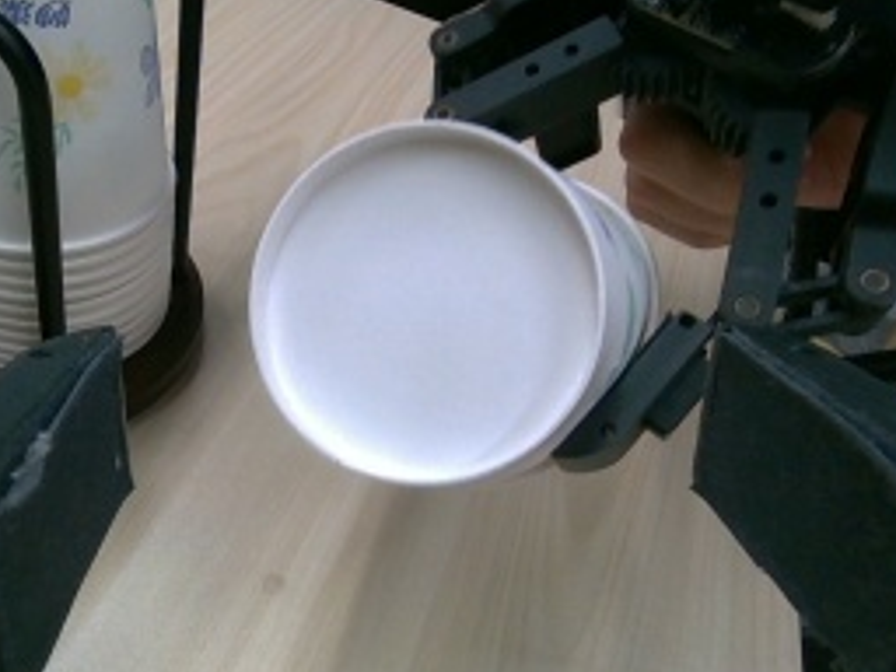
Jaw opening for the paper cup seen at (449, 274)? The paper cup seen at (449, 274): about 5.3cm.
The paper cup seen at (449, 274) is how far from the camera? 10.9cm.
